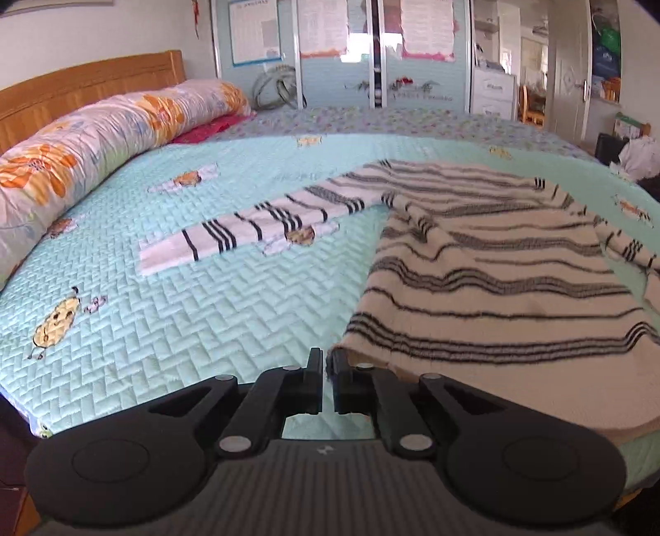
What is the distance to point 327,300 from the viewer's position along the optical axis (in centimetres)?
30.5

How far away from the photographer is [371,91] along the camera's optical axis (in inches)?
81.60

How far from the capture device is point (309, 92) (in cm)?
215.6

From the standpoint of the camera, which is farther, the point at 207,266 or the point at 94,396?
the point at 207,266

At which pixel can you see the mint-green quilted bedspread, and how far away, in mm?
[186, 322], 288 mm

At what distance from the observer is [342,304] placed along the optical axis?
300 millimetres

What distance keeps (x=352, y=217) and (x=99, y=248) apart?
17.01 inches

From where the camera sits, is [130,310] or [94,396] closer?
[94,396]

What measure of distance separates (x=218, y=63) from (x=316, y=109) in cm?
147.5

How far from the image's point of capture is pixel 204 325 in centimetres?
28.3

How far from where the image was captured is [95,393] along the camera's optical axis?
213 mm

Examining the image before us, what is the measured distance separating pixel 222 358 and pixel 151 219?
1.241 feet

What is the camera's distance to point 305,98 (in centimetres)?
219.9

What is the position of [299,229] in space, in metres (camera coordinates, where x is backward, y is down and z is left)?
(-0.423, -0.071, 0.036)

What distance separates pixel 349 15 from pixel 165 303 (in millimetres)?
2494

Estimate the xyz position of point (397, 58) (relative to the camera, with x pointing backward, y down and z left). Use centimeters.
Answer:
(-186.1, -169.4, -55.5)

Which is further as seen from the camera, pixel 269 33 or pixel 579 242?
pixel 269 33

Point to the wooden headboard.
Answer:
[83, 87]

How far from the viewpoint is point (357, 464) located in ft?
0.181

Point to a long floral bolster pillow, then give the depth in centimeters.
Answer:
[95,144], 57.8 centimeters
